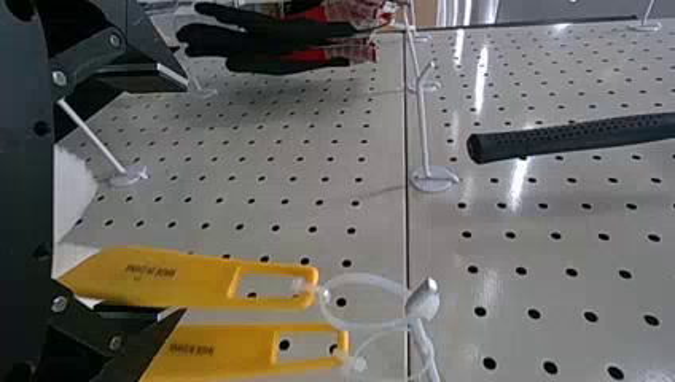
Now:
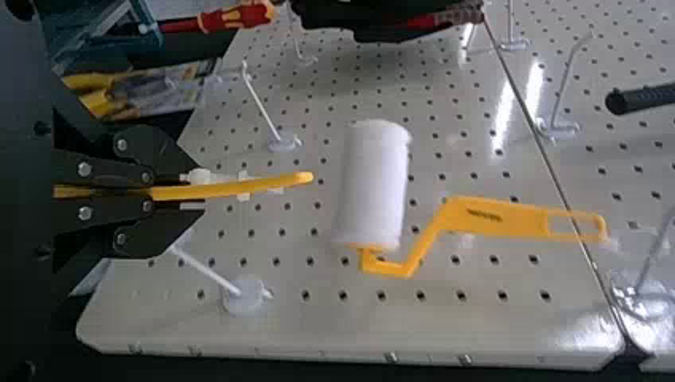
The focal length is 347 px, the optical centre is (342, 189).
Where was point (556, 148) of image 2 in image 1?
[422, 202]
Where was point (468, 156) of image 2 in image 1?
[318, 206]
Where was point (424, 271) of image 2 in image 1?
hidden
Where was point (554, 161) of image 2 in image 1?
[415, 218]
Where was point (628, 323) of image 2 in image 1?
out of view
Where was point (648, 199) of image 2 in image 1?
[508, 275]
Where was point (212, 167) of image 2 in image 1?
hidden
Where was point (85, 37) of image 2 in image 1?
out of view
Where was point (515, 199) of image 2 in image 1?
[349, 263]
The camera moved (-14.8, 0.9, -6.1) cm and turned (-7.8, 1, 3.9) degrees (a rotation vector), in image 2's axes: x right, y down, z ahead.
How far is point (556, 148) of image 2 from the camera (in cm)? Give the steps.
In image 1: (422, 202)
Lens distortion: small
With the camera's turn undone = (422, 202) rotated by (7.8, -1, -3.9) degrees = (415, 149)
Shift in x = 415 − 556 = -141 px
Pixels from centre = 415 − 342 = 73 px
Depth = (focal length × move right − pixels from centre × move ahead) / shift = (347 × (-14.8) − 73 × (-6.1)) / (-141) = (-5135.6 − (-445.3)) / (-141) = -4690.3 / (-141) = 33.3 cm
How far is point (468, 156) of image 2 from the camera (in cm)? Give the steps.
In image 1: (318, 206)
Lens distortion: small
With the camera's turn undone = (318, 206) rotated by (7.8, -1, -3.9) degrees = (311, 161)
Shift in x = 311 − 468 = -157 px
Pixels from centre = 311 − 342 = -31 px
Depth = (focal length × move right − pixels from centre × move ahead) / shift = (347 × (-14.8) − (-31) × (-6.1)) / (-157) = (-5135.6 − 189.1) / (-157) = -5324.7 / (-157) = 33.9 cm
